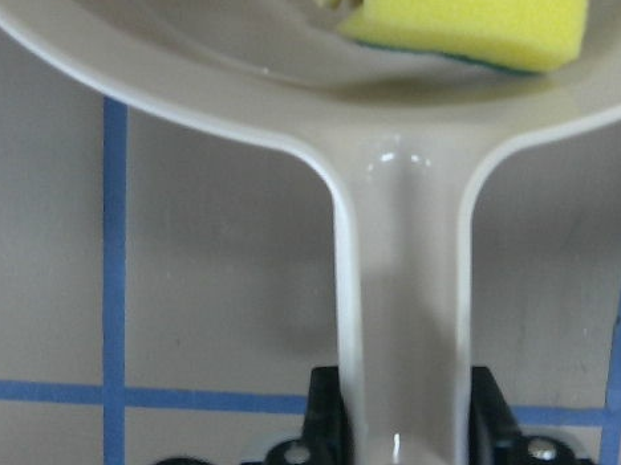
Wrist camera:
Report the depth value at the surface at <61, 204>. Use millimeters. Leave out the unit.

267

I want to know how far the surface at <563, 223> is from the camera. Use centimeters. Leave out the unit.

26.3

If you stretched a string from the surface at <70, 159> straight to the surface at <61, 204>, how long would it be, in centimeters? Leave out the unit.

1.9

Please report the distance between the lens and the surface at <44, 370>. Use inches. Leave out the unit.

10.8

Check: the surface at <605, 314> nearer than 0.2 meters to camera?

no

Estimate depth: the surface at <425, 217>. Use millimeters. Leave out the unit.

139

